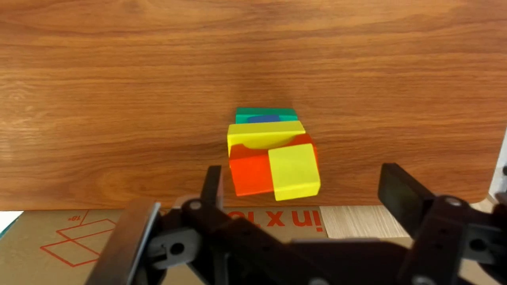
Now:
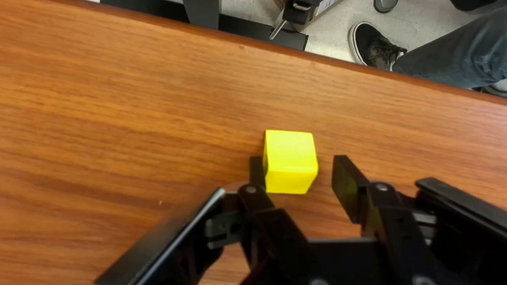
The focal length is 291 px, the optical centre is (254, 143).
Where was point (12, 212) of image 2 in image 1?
[198, 22]
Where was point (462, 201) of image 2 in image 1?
on the gripper
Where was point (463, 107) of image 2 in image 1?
out of view
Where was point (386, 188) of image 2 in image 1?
on the gripper
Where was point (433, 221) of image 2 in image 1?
on the gripper
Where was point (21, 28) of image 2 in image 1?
out of view
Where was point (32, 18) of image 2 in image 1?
out of view
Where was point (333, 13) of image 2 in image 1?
out of view
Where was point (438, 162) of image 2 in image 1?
out of view
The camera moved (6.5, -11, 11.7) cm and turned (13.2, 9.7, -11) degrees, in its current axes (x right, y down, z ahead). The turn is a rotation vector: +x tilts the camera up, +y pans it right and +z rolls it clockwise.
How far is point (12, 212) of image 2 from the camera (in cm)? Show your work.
Same point in image 1: (198, 22)
Lens distortion: small
Corrected for the turn = (198, 22) rotated by (-13.2, -9.7, 11) degrees = (168, 79)
Disparity in x = 168 - 12 = 156 px
Pixels from centre = 168 - 254 = -86 px
Depth = (focal length * move right - pixels from centre * move ahead) / disparity = (291 * 6.5 - (-86) * 11.7) / 156 = (1891.5 - (-1006.2)) / 156 = 2897.7 / 156 = 18.6 cm
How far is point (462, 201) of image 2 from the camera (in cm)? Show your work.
Same point in image 1: it moves with the camera, so can't triangulate
Estimated depth: about 11.3 cm
